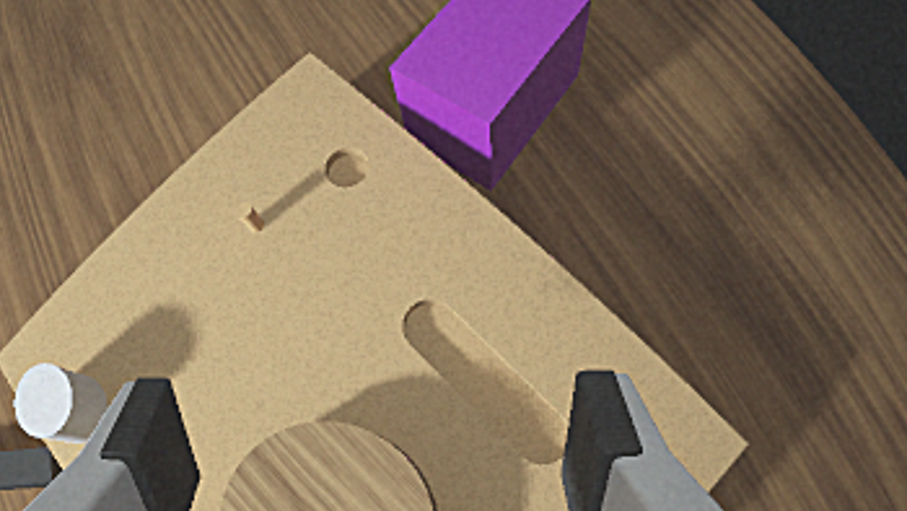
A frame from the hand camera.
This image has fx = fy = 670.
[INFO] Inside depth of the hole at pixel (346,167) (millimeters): 5
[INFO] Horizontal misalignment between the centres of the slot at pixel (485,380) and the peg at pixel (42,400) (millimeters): 121
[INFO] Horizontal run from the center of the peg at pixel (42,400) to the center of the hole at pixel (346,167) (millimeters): 109
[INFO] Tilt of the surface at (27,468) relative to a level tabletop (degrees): 0
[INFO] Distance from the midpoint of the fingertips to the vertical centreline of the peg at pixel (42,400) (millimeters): 100
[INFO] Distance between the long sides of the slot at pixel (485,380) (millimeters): 15
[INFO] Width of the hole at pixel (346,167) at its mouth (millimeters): 13
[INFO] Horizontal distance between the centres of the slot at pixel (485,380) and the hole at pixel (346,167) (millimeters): 74
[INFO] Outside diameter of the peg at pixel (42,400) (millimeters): 21
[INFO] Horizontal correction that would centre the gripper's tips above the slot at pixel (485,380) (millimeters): 27
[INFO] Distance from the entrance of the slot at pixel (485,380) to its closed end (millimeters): 4
